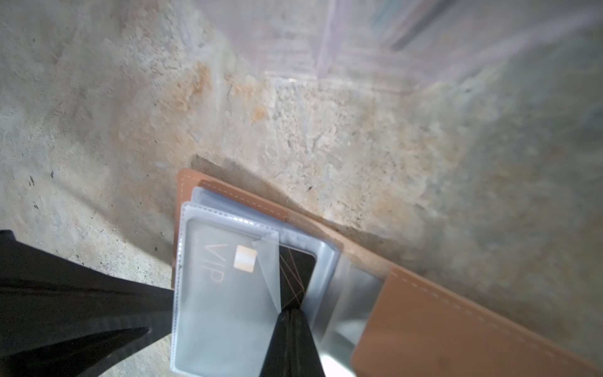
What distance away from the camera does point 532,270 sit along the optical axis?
0.203 feet

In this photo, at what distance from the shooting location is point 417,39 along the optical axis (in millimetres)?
62

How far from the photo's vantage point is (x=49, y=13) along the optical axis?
5.30 inches

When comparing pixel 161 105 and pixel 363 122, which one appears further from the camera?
pixel 161 105

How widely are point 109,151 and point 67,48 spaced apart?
0.065 meters

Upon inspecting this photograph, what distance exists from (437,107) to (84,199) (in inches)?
9.20

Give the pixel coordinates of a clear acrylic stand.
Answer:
[326,49]

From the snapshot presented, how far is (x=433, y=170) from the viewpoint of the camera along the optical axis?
2.63 inches

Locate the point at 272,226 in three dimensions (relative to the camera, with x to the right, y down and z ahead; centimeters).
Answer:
(-0.9, 1.0, 9.6)

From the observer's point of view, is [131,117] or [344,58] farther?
[131,117]

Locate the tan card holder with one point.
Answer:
(424, 326)

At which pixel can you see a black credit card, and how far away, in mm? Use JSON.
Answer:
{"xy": [296, 271], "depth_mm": 94}

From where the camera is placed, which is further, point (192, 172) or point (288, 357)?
point (192, 172)

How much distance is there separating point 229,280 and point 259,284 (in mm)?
18

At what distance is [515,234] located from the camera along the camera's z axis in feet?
0.203

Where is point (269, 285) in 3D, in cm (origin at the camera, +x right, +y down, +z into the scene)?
(-1.0, 3.7, 10.2)

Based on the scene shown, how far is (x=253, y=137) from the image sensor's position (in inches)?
3.62

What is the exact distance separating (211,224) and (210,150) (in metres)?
0.035

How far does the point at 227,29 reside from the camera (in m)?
0.086

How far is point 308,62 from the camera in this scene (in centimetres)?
7.6
